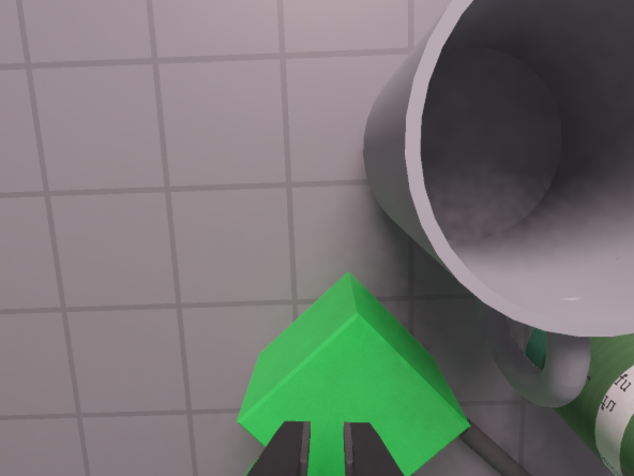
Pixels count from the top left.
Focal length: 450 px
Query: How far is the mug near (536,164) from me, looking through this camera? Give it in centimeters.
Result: 18.4cm.
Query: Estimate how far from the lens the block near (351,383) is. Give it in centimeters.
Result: Depth: 14.7cm.
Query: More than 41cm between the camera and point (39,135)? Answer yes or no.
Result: no
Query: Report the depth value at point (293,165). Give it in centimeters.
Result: Roughly 19.0cm.
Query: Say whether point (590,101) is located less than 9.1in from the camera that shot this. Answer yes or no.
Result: yes
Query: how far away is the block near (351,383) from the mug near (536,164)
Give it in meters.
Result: Close to 0.116m.
